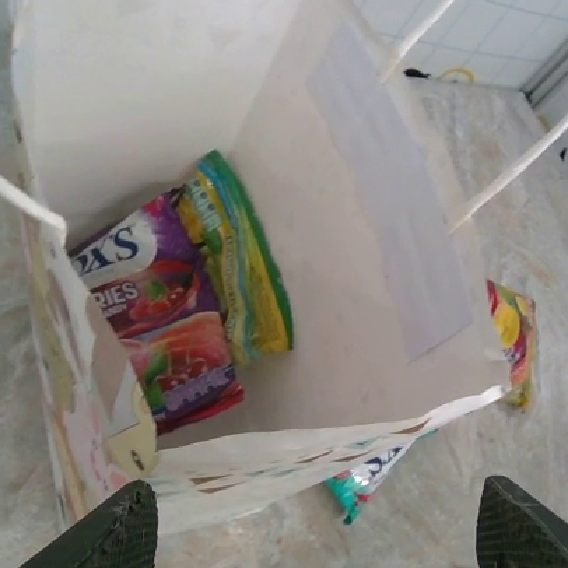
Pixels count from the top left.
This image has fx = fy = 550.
To keep a tool well away from the purple packet near 151,309, on which side of the green packet near 239,253 should it wait, right or left in the image?
A. left
B. right
Answer: B
Viewed from the camera, which direction does the green packet near 239,253 move if it trades places with the purple packet near 151,309: right or left?
A. right
B. left
Answer: B
